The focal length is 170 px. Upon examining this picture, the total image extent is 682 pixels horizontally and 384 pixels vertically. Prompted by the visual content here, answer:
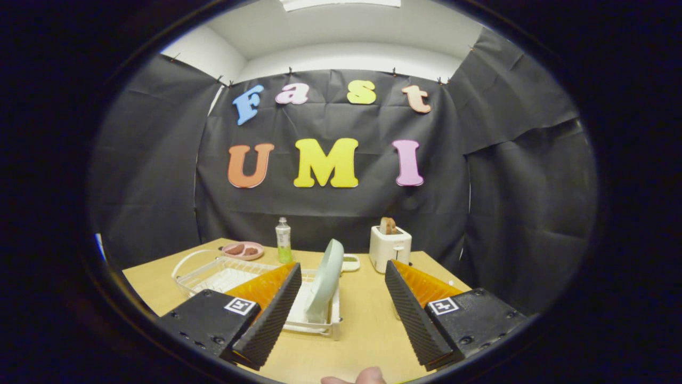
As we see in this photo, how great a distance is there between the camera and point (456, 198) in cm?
85.3

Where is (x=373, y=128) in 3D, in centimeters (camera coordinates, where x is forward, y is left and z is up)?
(88.5, -15.6, 44.2)

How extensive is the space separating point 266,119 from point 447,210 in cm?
124.4

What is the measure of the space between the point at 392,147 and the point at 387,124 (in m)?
0.166

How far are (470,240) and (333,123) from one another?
112.4cm

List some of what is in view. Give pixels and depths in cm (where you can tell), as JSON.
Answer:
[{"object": "pink dish", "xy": [243, 250], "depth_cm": 64.8}, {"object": "plate", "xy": [325, 280]}, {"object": "dish rack", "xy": [234, 274], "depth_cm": 40.2}]

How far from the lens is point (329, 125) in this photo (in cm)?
87.2

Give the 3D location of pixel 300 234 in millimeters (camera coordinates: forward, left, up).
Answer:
(868, 242, -230)

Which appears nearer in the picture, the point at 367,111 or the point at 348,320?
the point at 348,320

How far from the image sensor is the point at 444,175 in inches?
34.59

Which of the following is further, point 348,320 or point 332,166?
point 332,166

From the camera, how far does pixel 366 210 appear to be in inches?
34.57

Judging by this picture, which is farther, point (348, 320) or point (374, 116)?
point (374, 116)

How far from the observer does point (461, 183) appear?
844 millimetres

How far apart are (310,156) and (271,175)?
0.247 m

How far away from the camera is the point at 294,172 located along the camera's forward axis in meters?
0.873

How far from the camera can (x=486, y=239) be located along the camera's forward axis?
654 millimetres

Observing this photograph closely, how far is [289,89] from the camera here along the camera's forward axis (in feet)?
2.803
